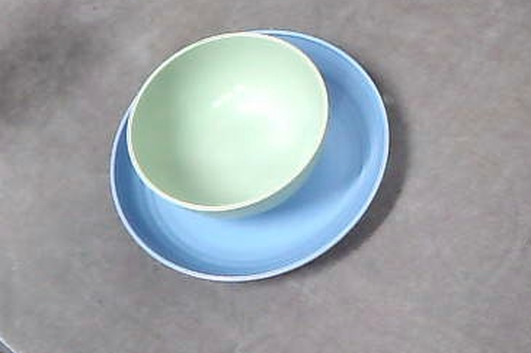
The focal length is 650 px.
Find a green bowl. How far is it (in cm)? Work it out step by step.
Location: (227, 118)
Edges: (129, 111), (324, 132)
Apparent span = sqrt((324 - 129)^2 + (132 - 111)^2) = 196 px
Actual span ≈ 13.8 cm
Distance from the camera = focal length * actual span / apparent span = 650 * 13.8 / 196 = 45.8 cm
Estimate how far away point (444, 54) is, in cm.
49.0
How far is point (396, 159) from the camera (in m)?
0.463
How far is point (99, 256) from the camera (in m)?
0.477
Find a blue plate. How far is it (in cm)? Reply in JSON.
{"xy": [259, 246], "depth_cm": 45.1}
